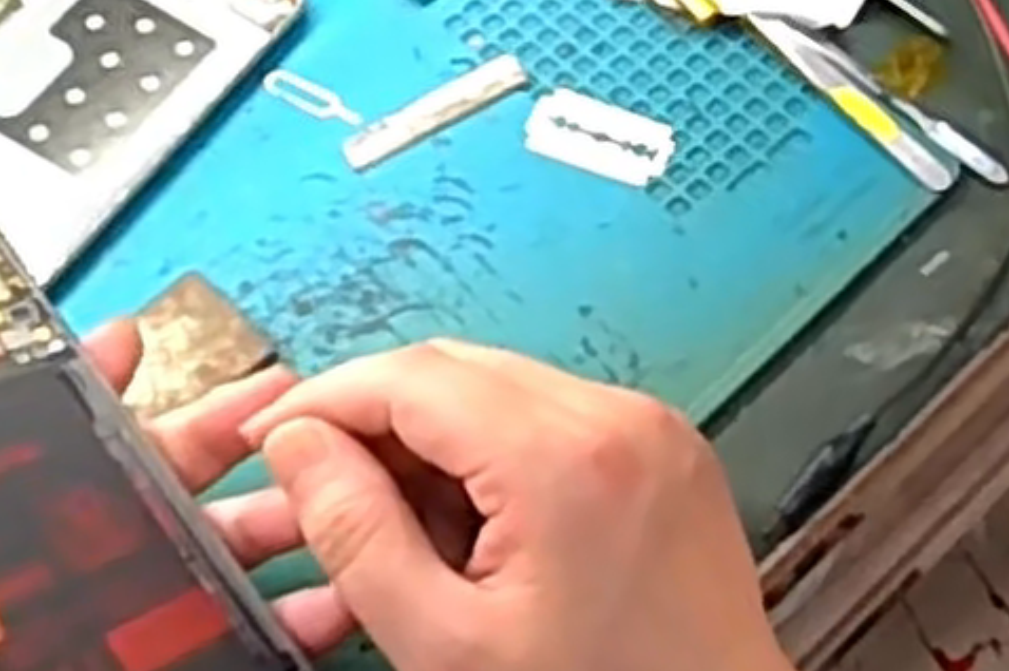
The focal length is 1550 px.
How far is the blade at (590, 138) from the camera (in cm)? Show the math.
Opposite edges: (528, 115), (669, 163)
Physical size ≈ 4.3 cm
Size in pixels = √((669 − 528)² + (163 − 115)²) = 149 px
Depth = focal length × physical size ÷ size in pixels = 1550 × 4.3 ÷ 149 = 44.7 cm
